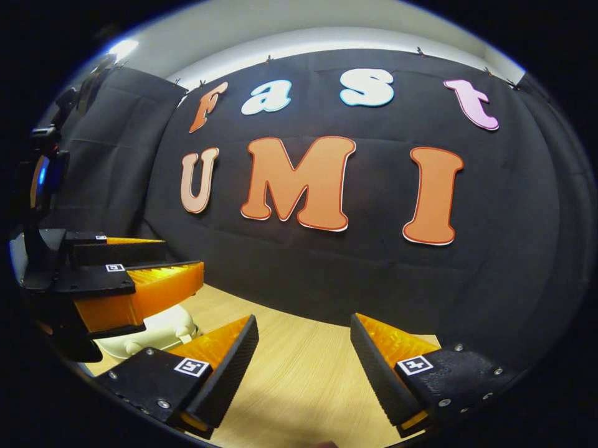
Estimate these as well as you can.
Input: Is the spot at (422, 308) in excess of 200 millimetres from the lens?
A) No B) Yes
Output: B
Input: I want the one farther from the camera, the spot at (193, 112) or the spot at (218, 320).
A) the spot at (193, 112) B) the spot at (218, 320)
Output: A
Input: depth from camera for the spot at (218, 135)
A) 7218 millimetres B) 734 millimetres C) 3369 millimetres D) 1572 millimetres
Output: B
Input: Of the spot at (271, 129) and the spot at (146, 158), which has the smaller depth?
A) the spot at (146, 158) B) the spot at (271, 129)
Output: B
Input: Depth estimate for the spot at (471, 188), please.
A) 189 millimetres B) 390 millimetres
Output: B
